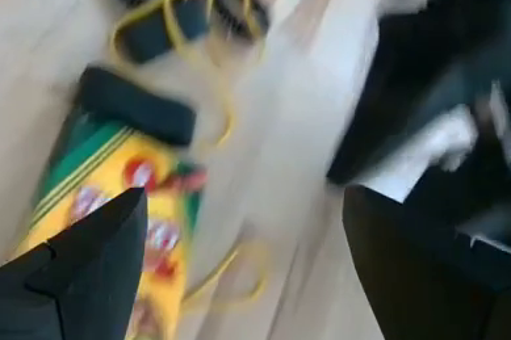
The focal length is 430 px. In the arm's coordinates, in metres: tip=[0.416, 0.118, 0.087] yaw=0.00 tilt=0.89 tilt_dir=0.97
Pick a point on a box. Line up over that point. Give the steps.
Box: at (105, 177)
Where the gripper would land: (109, 243)
Error right in the image ≈ -0.010 m
Error up in the image ≈ 0.025 m
Image right, in the arm's axes = (cos(yaw), sin(yaw)) = (cos(0.00), sin(0.00)) = (1.000, 0.000)
Image up, in the arm's axes = (-sin(yaw), cos(yaw)) = (0.000, 1.000)
Move = error right × image right + error up × image up = -0.010 × (1.000, 0.000) + 0.025 × (0.000, 1.000) = (-0.010, 0.025) m
Goal = tip + move = (0.416, 0.118) + (-0.010, 0.025) = (0.406, 0.143) m
Length of the move = √((-0.010)² + 0.025²) = 0.027 m
Lined up before moving (within 0.02 m)? 0.027 ≥ 0.02, so no
